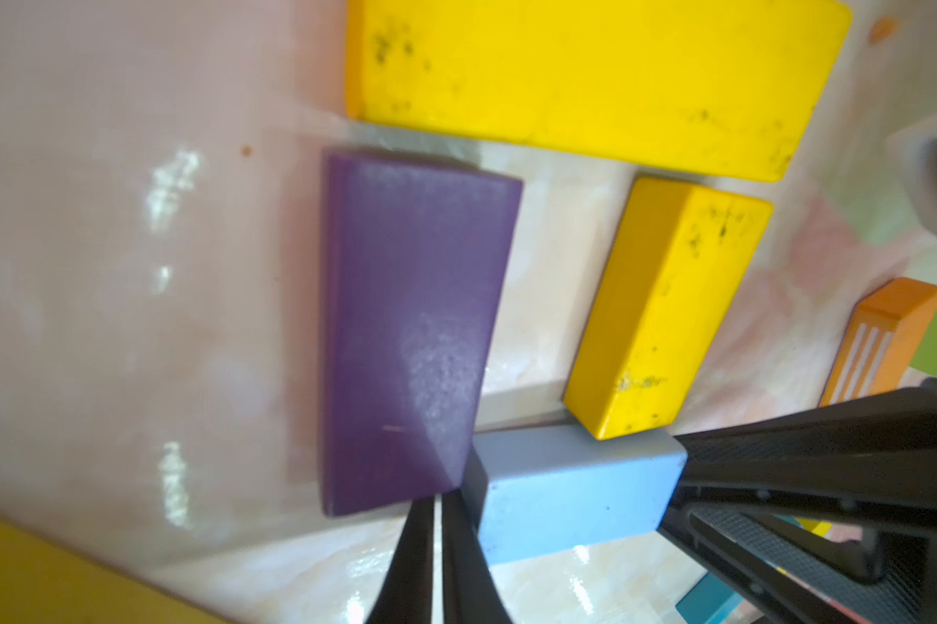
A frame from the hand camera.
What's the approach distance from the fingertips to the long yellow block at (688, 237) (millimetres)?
8mm
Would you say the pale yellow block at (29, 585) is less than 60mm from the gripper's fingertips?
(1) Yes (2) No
(2) No
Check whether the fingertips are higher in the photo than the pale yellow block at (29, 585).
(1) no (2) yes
(2) yes
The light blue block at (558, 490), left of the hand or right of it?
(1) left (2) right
(2) right
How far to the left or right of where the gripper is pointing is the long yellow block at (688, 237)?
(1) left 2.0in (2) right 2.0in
(2) right 2.0in
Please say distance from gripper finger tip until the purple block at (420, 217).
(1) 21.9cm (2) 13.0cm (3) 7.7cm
(3) 7.7cm
